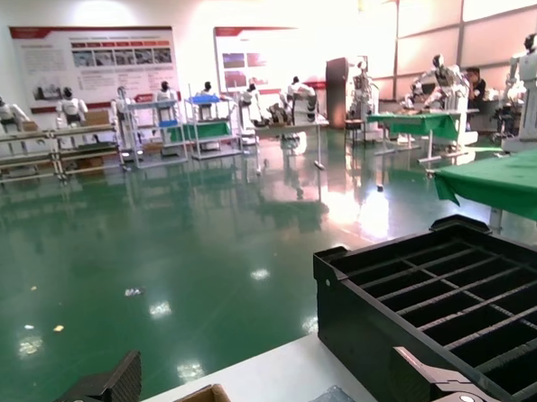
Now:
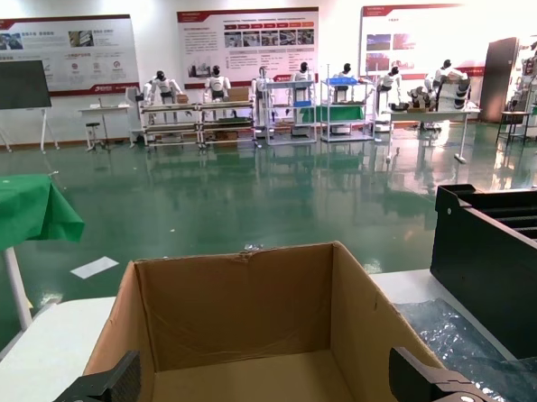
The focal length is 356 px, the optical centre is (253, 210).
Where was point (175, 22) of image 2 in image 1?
[8, 39]
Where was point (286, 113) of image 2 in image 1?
[153, 133]
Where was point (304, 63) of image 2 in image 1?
[165, 82]
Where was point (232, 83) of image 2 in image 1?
[88, 105]
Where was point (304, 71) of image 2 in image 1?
[166, 90]
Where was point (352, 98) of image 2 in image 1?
[217, 115]
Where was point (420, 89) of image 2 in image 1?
[277, 105]
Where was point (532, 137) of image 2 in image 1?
[370, 140]
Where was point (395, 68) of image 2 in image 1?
[252, 84]
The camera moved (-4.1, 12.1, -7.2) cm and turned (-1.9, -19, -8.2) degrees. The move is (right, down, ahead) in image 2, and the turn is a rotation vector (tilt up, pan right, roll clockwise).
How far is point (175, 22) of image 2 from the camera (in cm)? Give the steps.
Match in image 1: (8, 39)
Lens distortion: small
Without the rotation = (8, 39) rotated by (1.9, 19, 8.2) degrees = (174, 28)
Parallax in y = 28 - 22 = 6 px, too small to triangulate
Depth ~ 635.5 cm
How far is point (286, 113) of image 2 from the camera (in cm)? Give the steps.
Match in image 1: (153, 133)
Lens distortion: small
Without the rotation = (153, 133) rotated by (1.9, 19, 8.2) degrees = (285, 118)
Parallax in y = 118 - 113 = 5 px, too small to triangulate
Depth ~ 670.9 cm
